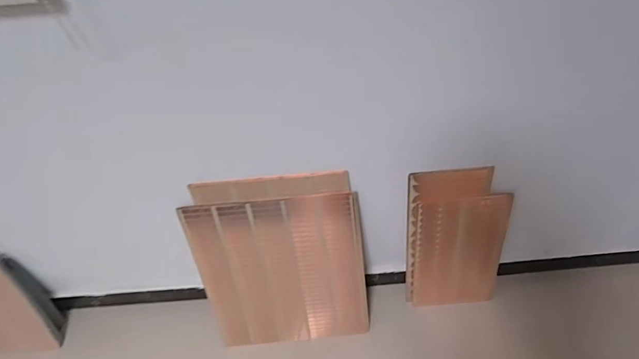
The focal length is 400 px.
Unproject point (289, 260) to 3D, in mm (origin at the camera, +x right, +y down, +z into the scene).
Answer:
(-83, 237, 1183)

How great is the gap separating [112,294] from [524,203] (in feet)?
4.91

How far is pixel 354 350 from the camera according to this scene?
4.373 feet

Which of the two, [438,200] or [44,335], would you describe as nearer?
[438,200]

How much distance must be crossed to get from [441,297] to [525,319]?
306 millimetres

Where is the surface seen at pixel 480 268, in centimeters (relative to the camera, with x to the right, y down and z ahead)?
(51.6, 28.8, 124.2)

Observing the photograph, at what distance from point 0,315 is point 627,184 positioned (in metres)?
2.04

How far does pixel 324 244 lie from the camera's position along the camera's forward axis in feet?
3.81

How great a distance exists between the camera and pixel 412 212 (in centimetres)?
112.0

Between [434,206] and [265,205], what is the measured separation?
1.541ft

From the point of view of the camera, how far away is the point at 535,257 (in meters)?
1.33

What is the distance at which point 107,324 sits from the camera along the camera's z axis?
1.48 meters

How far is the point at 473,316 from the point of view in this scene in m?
1.33

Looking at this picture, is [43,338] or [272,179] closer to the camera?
[272,179]

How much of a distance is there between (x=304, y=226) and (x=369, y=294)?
0.46 m

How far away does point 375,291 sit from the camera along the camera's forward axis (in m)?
1.42

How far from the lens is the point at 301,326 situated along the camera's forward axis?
132.3 centimetres

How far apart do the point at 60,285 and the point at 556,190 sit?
5.759ft

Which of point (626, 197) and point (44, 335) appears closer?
point (626, 197)

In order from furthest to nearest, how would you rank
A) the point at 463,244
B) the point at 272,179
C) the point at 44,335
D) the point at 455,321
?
the point at 44,335
the point at 455,321
the point at 463,244
the point at 272,179

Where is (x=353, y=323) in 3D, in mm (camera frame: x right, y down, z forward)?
(116, 484, 1337)

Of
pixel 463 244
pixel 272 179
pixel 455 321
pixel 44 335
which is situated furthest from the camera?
pixel 44 335

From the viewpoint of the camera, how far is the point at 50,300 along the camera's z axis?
1500 millimetres
